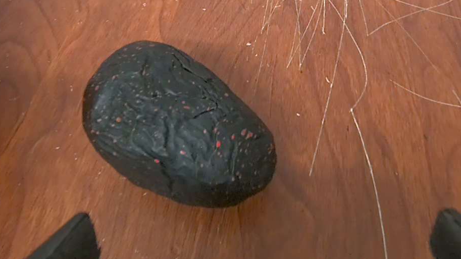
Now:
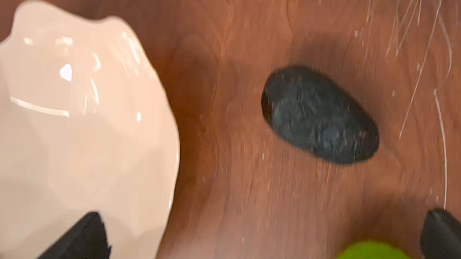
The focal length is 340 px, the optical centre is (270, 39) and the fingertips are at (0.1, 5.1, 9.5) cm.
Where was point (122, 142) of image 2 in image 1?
out of view
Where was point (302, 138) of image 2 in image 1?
[140, 142]
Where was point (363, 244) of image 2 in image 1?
out of view
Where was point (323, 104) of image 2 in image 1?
[184, 83]
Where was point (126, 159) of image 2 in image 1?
out of view
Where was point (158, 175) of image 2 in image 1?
out of view
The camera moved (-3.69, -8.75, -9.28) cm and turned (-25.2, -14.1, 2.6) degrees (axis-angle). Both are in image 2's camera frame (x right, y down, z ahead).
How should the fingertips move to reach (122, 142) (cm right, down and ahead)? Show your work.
In image 1: out of view, so can't triangulate
Estimated depth: about 31.3 cm
Right of the camera: about -13.6 cm
Down from the camera: about 8.9 cm
From the fingertips = (right, down, depth) - fingertips = (-13.6, 8.9, 31.3) - (0.1, 5.1, 9.5) = (-13.7, 3.8, 21.8) cm
Between the fingers? no
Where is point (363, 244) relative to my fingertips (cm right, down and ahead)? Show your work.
In image 1: out of view, so can't triangulate
Estimated depth: about 22.8 cm
Right of the camera: about 6.2 cm
Down from the camera: about 12.8 cm
From the fingertips = (right, down, depth) - fingertips = (6.2, 12.8, 22.8) - (0.1, 5.1, 9.5) = (6.1, 7.7, 13.3) cm
Between the fingers? no
